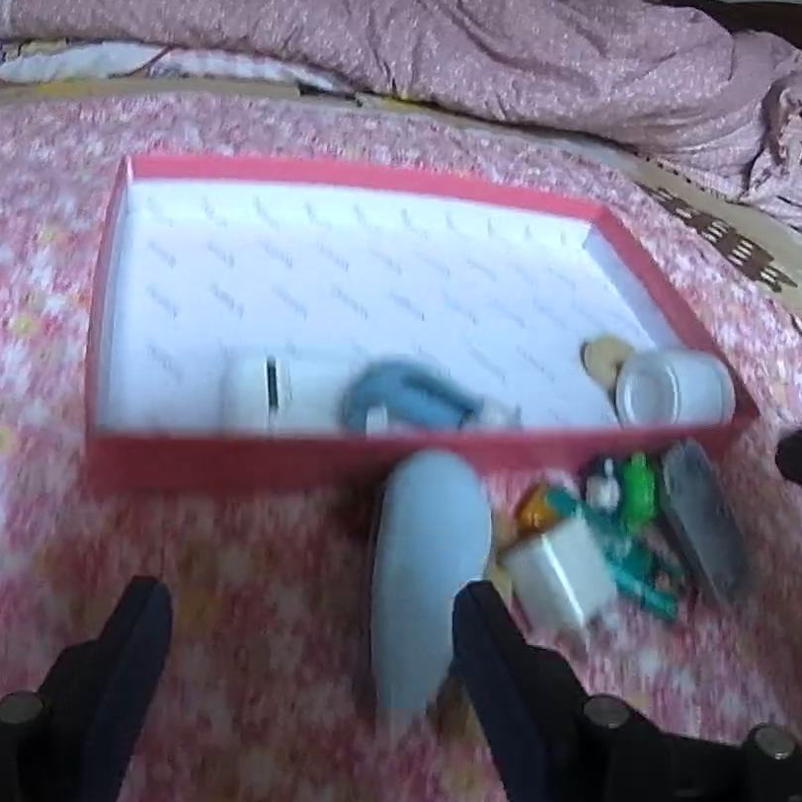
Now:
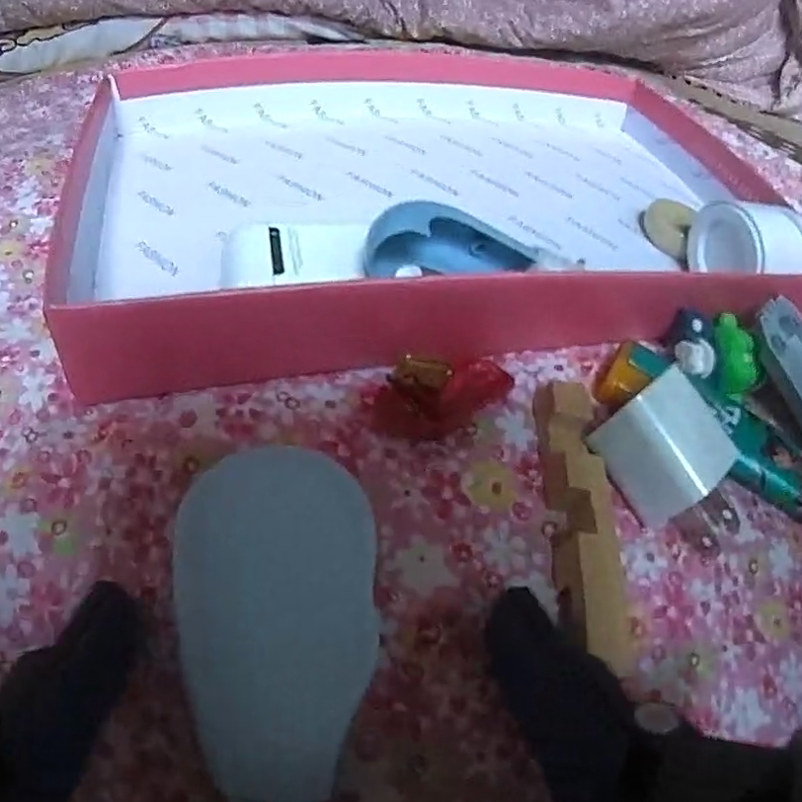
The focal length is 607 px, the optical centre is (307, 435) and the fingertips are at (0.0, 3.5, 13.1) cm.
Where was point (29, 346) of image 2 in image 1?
[52, 431]
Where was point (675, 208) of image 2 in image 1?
[613, 346]
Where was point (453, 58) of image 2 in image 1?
[438, 169]
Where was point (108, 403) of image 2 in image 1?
[123, 495]
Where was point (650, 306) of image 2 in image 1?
[571, 451]
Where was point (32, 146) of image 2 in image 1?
[45, 209]
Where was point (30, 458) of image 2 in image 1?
[58, 538]
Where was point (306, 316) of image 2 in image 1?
[293, 454]
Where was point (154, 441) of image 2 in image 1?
[163, 534]
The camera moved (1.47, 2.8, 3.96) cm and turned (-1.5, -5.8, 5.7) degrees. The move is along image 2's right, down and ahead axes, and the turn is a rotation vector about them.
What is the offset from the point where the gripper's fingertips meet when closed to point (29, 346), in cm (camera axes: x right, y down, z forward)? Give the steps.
Match in image 1: (52, 431)
Lens distortion: large, but it has little effect on this depth
Corrected for the turn = (52, 431) rotated by (1.5, 5.8, -5.7) degrees = (122, 437)
Shift in x = 122 - 29 = 93 px
Pixels from centre = 122 - 307 = -185 px
Depth = (focal length · move right - pixels from centre · move ahead) / shift = (607 · 1.47 - (-185) · 3.96) / 93 = (892.29 - (-732.6)) / 93 = 1624.89 / 93 = 17.5 cm
Right of the camera ≈ -8.8 cm
Down from the camera ≈ -2.8 cm
From the fingertips = (right, down, depth) - fingertips = (-8.8, -2.8, 17.5) - (0.0, 3.5, 13.1) = (-8.8, -6.3, 4.4) cm
Is that point where the fingertips would close? no
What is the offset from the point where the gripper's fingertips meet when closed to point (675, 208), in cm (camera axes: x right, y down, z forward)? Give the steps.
Match in image 1: (613, 346)
Lens distortion: too large to triangulate
Depth by eye ≈ 20.5 cm
Right of the camera ≈ 15.2 cm
Down from the camera ≈ -9.4 cm
From the fingertips = (right, down, depth) - fingertips = (15.2, -9.4, 20.5) - (0.0, 3.5, 13.1) = (15.2, -12.9, 7.4) cm
Is that point where the fingertips would close? no
